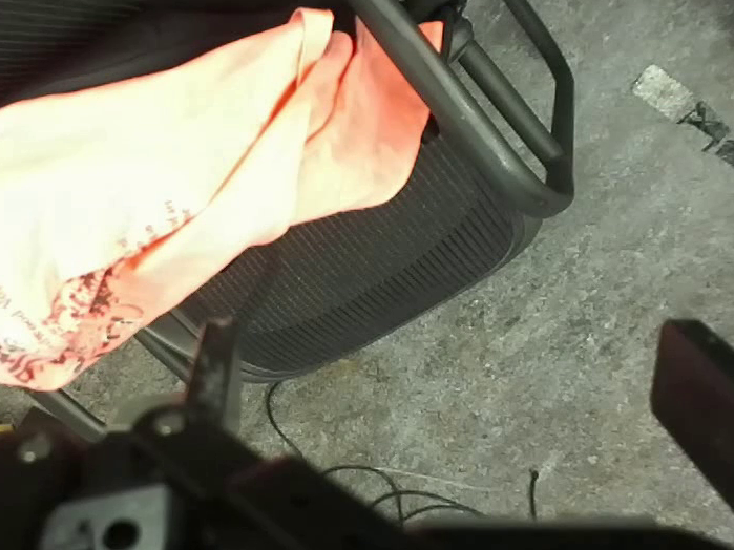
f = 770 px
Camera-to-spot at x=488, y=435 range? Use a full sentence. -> The spot at x=488, y=435 has a depth from the camera of 1.61 metres.
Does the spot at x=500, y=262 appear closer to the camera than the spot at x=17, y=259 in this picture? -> no
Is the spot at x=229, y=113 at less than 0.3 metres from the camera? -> no
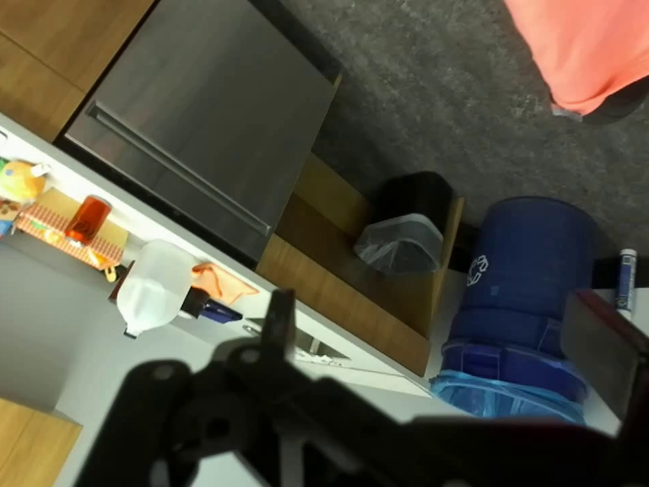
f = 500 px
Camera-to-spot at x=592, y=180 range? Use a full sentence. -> The spot at x=592, y=180 has a depth from the camera of 2.07 metres.
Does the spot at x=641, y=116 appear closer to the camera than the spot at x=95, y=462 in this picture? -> no
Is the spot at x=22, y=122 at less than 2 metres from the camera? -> yes
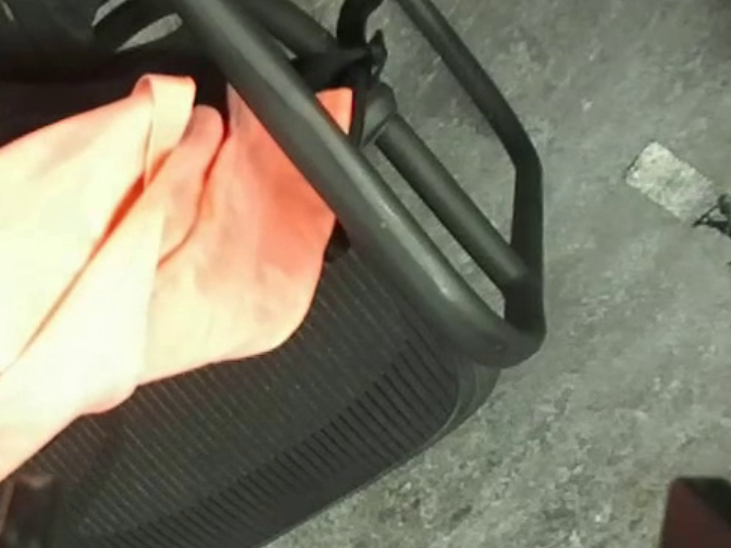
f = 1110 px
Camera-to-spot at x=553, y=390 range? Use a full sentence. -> The spot at x=553, y=390 has a depth from the camera of 1.38 metres.
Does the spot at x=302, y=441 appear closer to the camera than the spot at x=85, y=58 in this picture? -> no
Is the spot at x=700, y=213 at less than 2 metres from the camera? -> yes
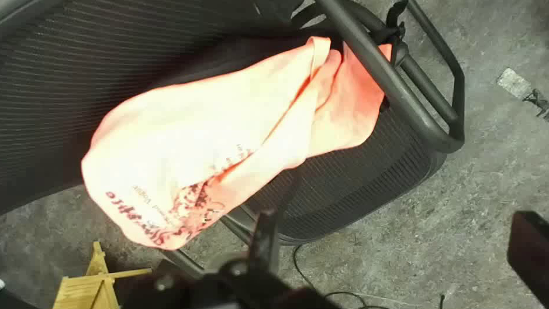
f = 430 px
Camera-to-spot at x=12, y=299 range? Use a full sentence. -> The spot at x=12, y=299 has a depth from the camera of 2.51 metres.
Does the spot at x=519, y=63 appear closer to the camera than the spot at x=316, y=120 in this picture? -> no
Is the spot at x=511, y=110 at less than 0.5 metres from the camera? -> no
